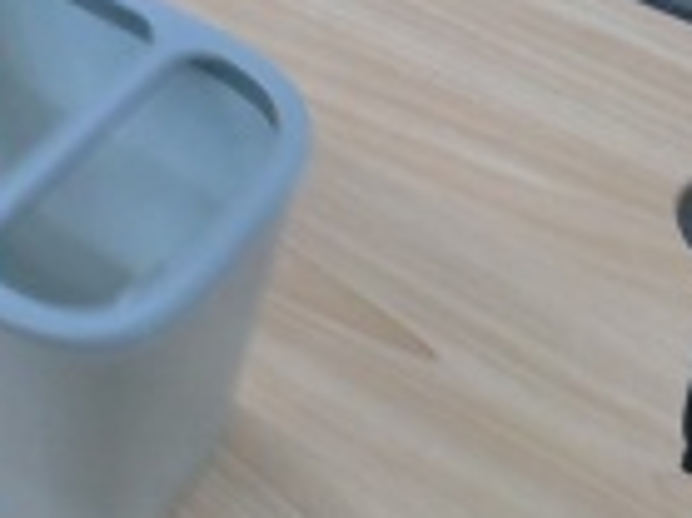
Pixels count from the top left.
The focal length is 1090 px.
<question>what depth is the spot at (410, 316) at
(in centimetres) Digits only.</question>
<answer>32.3</answer>
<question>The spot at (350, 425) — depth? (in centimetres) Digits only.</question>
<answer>29.8</answer>
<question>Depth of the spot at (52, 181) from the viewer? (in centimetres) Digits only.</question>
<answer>18.7</answer>
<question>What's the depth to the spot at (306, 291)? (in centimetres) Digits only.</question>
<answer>32.1</answer>
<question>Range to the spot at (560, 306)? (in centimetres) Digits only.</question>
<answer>33.6</answer>
